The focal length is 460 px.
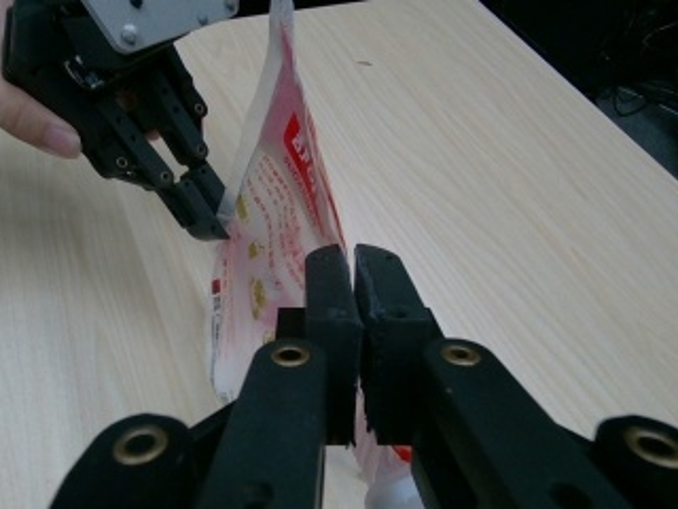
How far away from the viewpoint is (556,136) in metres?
0.475

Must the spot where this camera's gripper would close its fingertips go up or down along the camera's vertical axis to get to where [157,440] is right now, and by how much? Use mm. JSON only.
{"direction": "down", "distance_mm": 17}

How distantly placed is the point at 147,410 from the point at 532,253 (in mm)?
310

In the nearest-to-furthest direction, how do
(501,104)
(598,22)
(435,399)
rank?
(435,399) < (501,104) < (598,22)

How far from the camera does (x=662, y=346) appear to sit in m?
0.358

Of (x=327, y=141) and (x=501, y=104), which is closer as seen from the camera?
(x=327, y=141)

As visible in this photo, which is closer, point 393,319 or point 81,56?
point 393,319

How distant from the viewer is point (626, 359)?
1.136 feet

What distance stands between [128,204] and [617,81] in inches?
71.62

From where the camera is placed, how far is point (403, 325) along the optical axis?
7.9 cm

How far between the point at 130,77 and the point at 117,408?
0.184 meters

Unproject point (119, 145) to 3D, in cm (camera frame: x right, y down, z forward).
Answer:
(-10.5, -5.2, 21.3)

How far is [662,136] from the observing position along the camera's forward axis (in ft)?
5.239

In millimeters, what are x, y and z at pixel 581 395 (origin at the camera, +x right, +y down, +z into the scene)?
(164, 96, 323)

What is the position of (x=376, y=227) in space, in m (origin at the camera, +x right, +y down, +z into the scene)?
(0.029, -0.021, 0.370)

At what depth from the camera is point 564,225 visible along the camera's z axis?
409mm

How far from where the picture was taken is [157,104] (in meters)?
0.231

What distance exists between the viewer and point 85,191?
1.107ft

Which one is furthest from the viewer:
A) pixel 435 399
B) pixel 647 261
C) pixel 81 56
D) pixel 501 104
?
pixel 501 104

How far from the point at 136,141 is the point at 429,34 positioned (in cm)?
42.9

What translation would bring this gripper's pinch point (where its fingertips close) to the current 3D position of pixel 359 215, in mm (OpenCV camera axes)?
(14, -38, 260)

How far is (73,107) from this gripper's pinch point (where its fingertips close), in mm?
163

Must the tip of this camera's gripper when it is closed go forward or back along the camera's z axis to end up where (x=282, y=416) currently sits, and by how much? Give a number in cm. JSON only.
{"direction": "back", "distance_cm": 5.5}

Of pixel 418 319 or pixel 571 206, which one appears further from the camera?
pixel 571 206

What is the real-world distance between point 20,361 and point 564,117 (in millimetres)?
529

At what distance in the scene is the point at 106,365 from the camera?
27.3 centimetres

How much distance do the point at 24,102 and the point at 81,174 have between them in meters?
0.167
